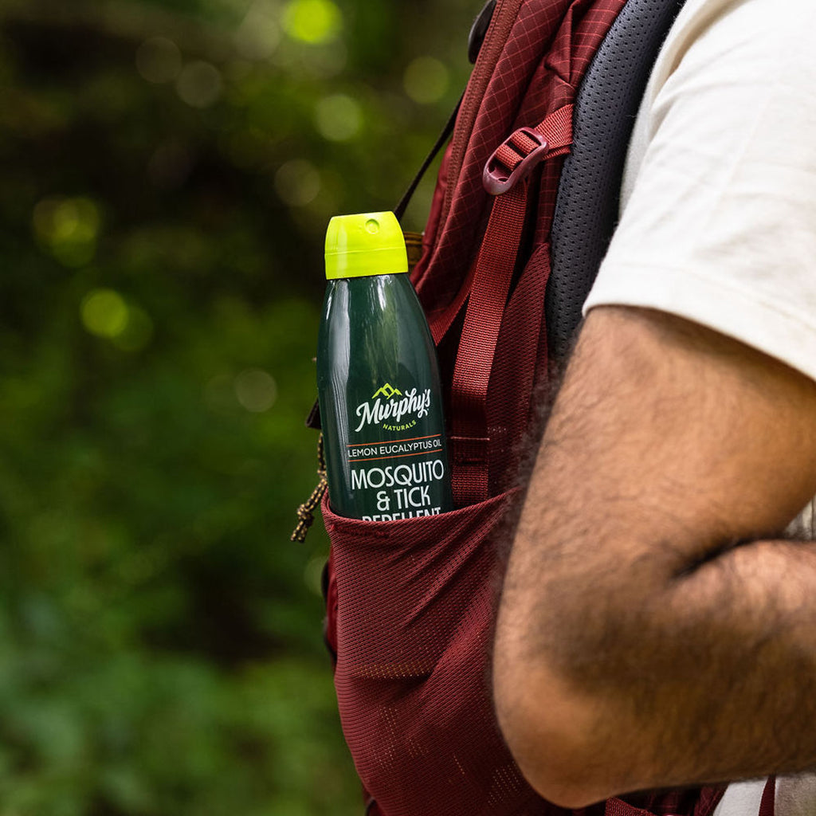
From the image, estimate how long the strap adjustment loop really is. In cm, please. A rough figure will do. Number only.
3
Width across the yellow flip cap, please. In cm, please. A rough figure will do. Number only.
3
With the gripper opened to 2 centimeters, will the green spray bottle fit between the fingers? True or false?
False
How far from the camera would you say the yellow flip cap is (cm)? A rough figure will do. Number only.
61
